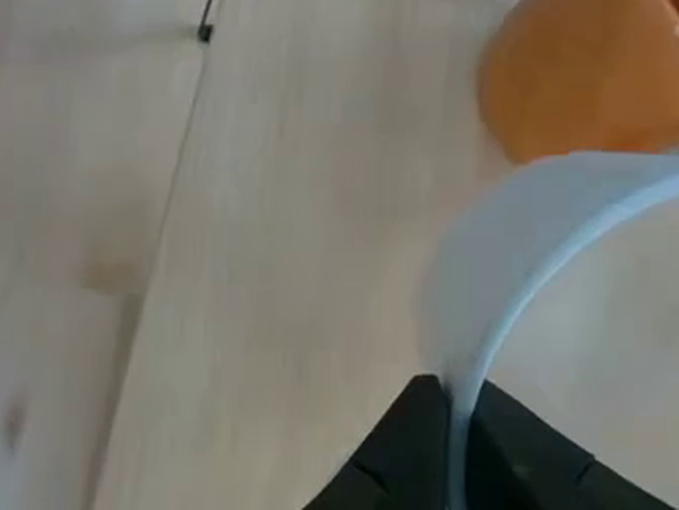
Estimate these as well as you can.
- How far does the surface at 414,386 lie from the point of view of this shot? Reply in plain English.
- Roughly 9.8cm.
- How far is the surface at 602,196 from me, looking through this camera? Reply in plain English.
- About 9.8cm from the camera.
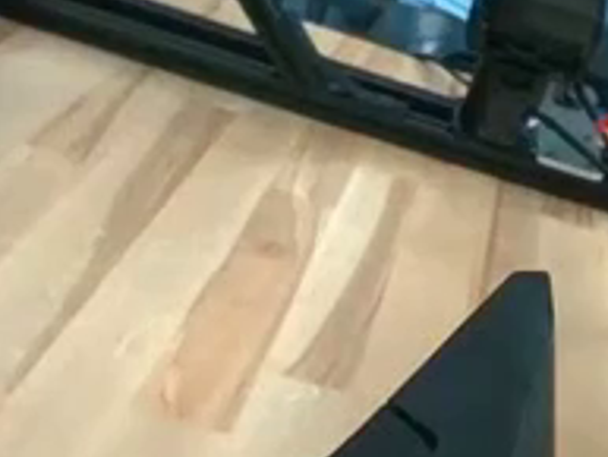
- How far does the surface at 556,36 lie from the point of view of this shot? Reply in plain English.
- Roughly 67.5cm.
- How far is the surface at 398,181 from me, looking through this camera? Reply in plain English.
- About 69.4cm from the camera.
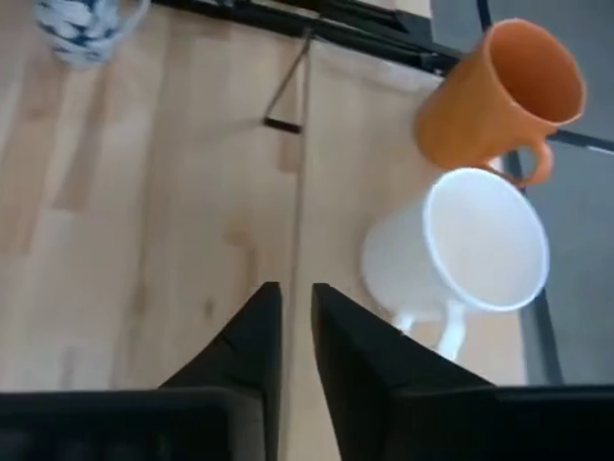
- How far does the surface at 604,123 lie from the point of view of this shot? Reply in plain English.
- Roughly 226.9cm.
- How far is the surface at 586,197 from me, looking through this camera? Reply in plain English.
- About 203.1cm from the camera.
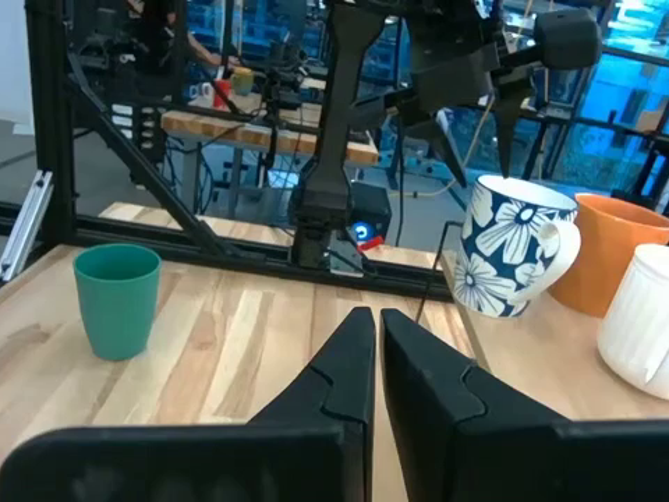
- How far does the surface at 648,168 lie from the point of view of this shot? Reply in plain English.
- Roughly 392.6cm.
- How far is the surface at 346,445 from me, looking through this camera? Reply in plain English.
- About 3.4cm from the camera.
